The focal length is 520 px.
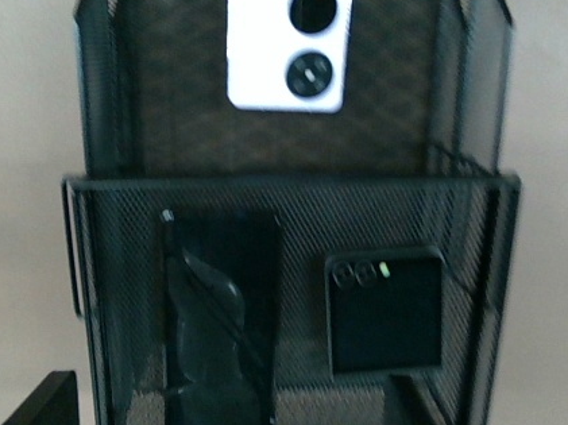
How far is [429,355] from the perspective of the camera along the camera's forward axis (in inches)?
13.04

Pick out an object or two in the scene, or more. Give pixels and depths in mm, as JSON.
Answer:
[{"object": "basket", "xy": [92, 263], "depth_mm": 304}, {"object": "long black slab", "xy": [220, 324], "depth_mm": 324}, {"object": "small black folded phone", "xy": [383, 310], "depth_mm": 322}, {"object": "lavender phone", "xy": [290, 38], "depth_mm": 322}]

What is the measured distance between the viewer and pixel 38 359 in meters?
0.47

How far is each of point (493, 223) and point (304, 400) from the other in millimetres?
200

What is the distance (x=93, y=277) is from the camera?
0.31 meters

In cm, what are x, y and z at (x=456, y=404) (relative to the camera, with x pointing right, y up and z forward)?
(12.0, -13.4, 37.0)

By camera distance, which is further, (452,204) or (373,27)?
(373,27)

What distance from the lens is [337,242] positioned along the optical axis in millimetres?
321

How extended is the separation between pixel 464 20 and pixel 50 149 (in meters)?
0.33

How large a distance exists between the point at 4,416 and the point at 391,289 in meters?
0.39

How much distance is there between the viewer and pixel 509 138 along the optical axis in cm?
44.2

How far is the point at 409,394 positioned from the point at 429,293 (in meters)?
0.19

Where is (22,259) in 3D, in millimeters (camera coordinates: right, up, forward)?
(-224, -40, 440)

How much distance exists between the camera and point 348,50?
41.0 centimetres

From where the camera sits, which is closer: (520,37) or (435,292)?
(435,292)

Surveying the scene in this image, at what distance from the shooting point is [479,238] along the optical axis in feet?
1.08

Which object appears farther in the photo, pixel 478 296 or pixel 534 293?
pixel 534 293

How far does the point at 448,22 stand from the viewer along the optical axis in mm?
400
